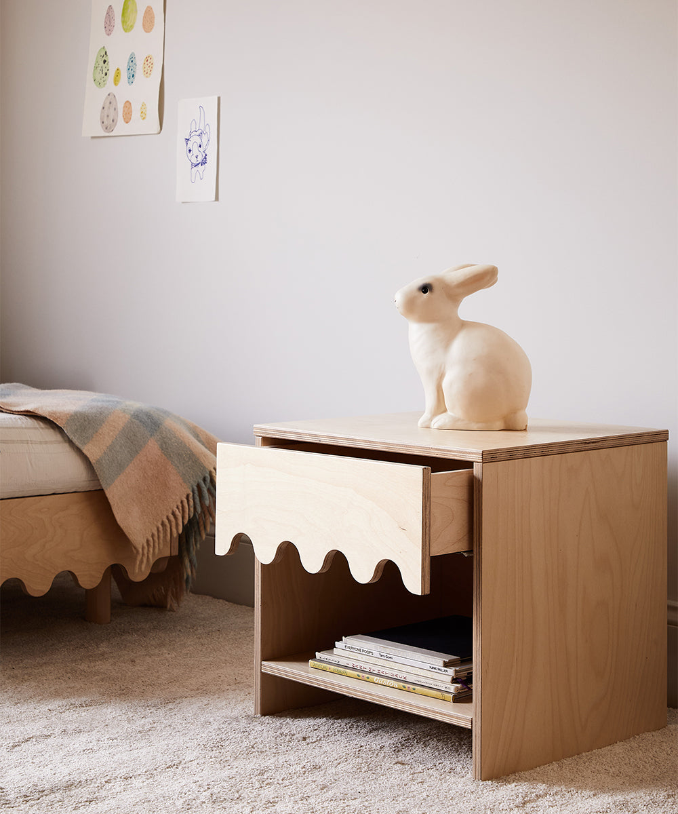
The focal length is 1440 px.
Question: Between the dark navy book near <423, 640> and the wooden nightstand near <417, 566>, how far is it? Round it.
Answer: Roughly 0.3 metres.

Question: Hey, how wide's the wooden nightstand? Round it.
Answer: Roughly 0.4 metres.

Question: What's the camera depth reading for the wooden nightstand? Round it.
Answer: Roughly 2.0 metres.

